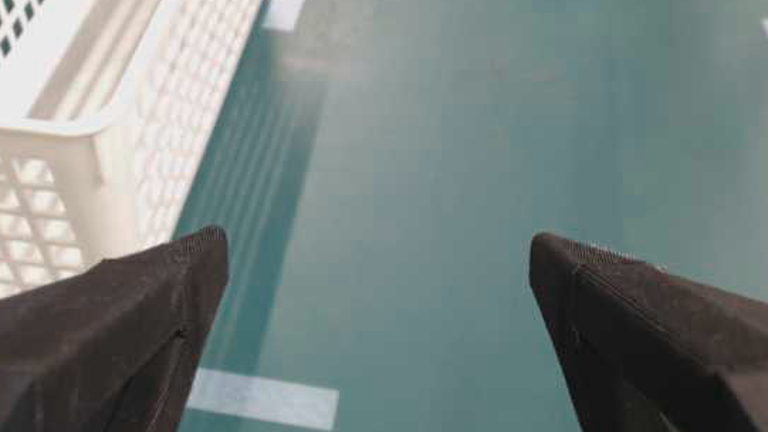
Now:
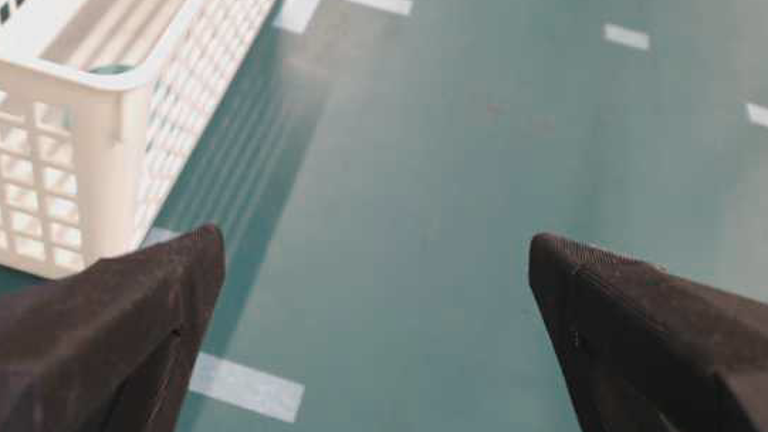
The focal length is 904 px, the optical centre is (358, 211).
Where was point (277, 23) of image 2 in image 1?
[266, 24]
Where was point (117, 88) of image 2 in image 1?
[86, 133]
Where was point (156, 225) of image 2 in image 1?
hidden
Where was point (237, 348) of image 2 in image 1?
[266, 360]
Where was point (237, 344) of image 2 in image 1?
[266, 357]
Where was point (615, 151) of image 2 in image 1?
[629, 95]
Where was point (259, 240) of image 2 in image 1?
[275, 250]
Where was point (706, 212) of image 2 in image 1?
[733, 142]
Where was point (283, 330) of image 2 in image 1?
[310, 337]
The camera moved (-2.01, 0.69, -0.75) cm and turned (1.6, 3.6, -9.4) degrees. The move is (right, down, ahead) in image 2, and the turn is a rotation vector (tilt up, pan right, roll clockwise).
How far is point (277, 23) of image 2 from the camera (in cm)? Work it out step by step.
Match in image 1: (266, 24)
Lens distortion: small
Without the rotation = (266, 24) rotated by (-1.6, -3.6, 9.4) degrees = (239, 32)
Disparity in x = 239 - 277 = -38 px
Pixels from centre = 239 - 358 = -119 px
Depth = (focal length * move right - pixels from centre * move ahead) / disparity = (904 * (-2.01) - (-119) * (-0.75)) / (-38) = (-1817.04 - 89.25) / (-38) = -1906.29 / (-38) = 50.2 cm
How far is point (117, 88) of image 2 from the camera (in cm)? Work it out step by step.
Match in image 1: (86, 133)
Lens distortion: small
Without the rotation = (86, 133) rotated by (-1.6, -3.6, 9.4) degrees = (39, 108)
Disparity in x = 39 - 117 = -78 px
Pixels from centre = 39 - 358 = -319 px
Depth = (focal length * move right - pixels from centre * move ahead) / disparity = (904 * (-2.01) - (-319) * (-0.75)) / (-78) = (-1817.04 - 239.25) / (-78) = -2056.29 / (-78) = 26.4 cm
